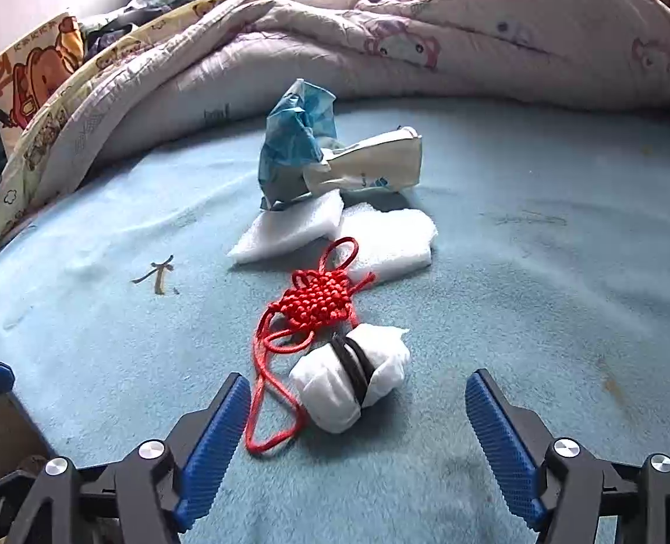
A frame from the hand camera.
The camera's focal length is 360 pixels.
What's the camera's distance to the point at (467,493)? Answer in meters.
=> 0.104 m
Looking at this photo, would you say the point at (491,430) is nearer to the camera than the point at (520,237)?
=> Yes
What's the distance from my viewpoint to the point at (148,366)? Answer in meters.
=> 0.179 m
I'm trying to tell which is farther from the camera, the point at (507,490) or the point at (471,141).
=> The point at (471,141)
